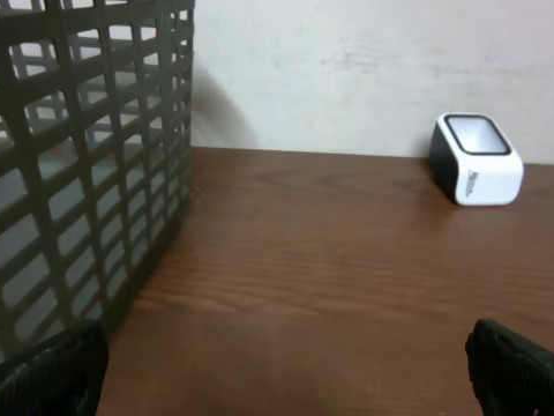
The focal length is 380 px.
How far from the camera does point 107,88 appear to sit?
21.0cm

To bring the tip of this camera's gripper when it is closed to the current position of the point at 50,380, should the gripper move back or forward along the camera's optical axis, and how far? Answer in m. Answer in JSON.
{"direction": "back", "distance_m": 0.021}

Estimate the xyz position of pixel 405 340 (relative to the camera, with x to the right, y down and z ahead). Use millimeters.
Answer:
(102, 105, 294)

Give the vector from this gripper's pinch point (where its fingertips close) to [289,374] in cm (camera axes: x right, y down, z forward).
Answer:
(0.8, 8.4, 16.9)

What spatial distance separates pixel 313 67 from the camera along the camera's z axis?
1.755 ft

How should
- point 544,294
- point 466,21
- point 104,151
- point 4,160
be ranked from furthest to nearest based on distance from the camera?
point 466,21 > point 544,294 > point 104,151 > point 4,160

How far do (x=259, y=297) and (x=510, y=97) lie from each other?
1.596 ft

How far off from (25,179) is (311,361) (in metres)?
0.21

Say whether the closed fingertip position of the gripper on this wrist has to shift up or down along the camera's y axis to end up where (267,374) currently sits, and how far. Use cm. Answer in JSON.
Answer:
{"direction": "down", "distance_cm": 8.4}

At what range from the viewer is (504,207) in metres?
0.48

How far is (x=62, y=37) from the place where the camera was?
16.8cm

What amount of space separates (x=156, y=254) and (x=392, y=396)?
9.18 inches

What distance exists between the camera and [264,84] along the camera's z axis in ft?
1.80

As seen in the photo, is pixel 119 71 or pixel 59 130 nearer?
pixel 59 130

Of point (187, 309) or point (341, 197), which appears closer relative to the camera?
point (187, 309)

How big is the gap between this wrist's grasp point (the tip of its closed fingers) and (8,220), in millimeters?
130

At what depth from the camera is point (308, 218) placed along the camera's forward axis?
1.436ft

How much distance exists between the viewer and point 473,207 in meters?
0.48

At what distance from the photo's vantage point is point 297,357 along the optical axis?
0.907 ft

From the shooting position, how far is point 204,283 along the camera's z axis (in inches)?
13.38

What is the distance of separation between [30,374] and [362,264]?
33.1 cm

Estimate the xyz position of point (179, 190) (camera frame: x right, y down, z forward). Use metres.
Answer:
(-0.097, -0.018, 0.375)

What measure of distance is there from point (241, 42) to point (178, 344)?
411mm

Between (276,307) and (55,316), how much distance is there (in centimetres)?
16.9

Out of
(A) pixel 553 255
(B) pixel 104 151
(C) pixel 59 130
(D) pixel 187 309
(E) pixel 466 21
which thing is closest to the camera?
(C) pixel 59 130

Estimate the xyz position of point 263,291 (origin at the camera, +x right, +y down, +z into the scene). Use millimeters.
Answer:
(-12, 75, 334)

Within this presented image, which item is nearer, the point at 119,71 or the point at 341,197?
the point at 119,71
